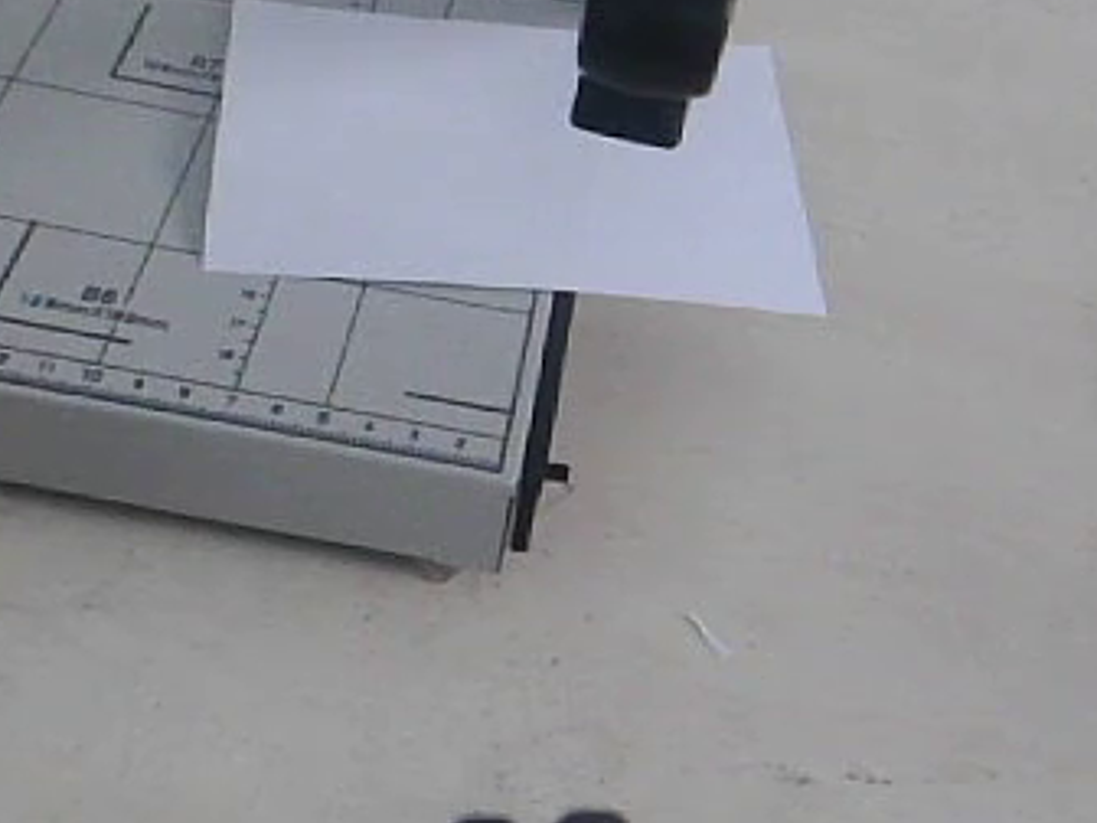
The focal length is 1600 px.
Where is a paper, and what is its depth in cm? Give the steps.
Position in the image: (390, 145)
Endpoints: (218, 135), (794, 176)
Size in pixels = √((794 − 218)² + (176 − 135)²) = 577 px
Actual size ≈ 14.9 cm
Distance from the camera = focal length × actual size / size in pixels = 1600 × 14.9 / 577 = 41.3 cm
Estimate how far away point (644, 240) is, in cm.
39.8
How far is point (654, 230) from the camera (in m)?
0.401
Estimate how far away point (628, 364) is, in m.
0.424
